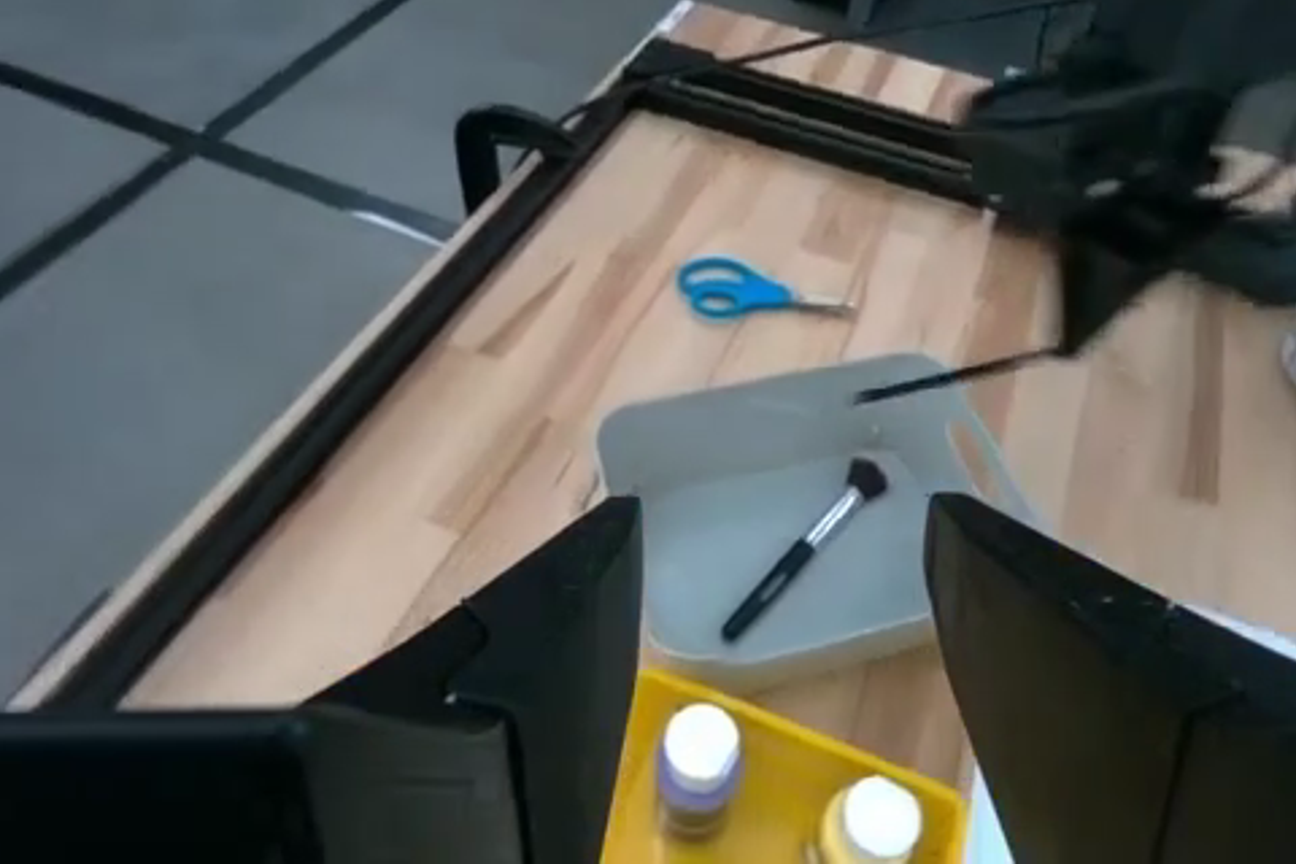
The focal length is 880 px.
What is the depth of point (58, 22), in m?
2.45
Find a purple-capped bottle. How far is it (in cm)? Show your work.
Position in the image: (697, 768)
Edges: (657, 772), (738, 772)
Apparent span = 738 - 657 = 81 px
Actual span ≈ 3.1 cm
Depth = focal length × actual span / apparent span = 880 × 3.1 / 81 = 33.7 cm
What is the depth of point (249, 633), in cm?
43.9
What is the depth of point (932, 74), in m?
0.82
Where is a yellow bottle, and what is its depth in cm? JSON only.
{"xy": [870, 822], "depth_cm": 30.5}
